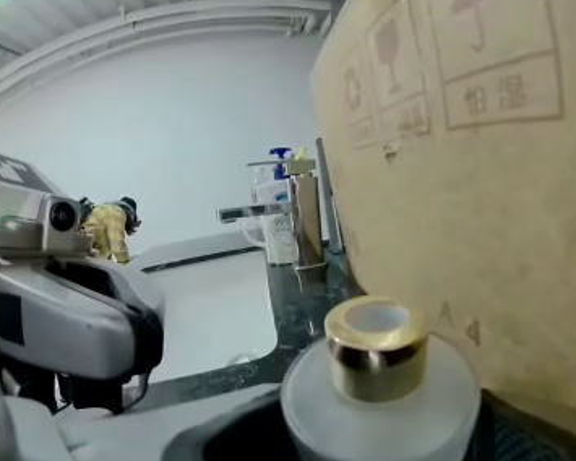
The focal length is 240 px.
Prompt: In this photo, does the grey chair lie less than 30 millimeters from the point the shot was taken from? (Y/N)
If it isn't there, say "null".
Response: null

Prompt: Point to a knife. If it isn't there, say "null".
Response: null

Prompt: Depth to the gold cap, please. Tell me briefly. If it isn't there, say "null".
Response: About 54 millimeters from the camera.

